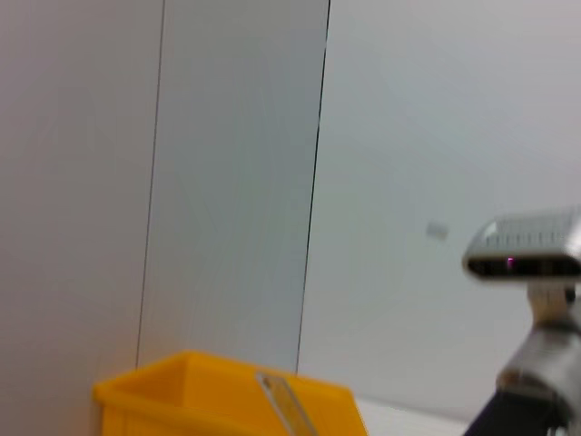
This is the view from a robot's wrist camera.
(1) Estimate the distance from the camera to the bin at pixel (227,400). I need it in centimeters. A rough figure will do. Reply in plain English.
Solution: It's roughly 56 centimeters from the lens.
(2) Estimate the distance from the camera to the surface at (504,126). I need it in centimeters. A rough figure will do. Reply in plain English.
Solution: It's roughly 77 centimeters from the lens.
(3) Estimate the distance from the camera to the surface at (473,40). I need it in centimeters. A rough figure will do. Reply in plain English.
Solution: It's roughly 79 centimeters from the lens.
